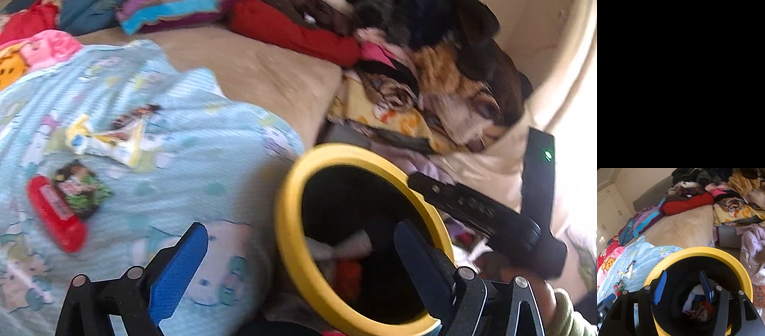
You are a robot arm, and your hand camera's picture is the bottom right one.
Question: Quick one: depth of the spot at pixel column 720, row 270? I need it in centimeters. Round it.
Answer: About 19 cm

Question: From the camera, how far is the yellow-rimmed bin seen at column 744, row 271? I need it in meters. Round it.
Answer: About 0.13 m

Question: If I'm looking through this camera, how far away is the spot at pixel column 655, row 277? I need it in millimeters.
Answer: About 215 mm

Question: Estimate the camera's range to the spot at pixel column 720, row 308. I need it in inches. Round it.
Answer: About 2 in

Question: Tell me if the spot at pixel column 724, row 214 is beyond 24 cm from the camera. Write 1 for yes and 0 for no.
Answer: 1

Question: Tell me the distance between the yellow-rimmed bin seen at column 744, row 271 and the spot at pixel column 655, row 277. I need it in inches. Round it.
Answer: About 9 in

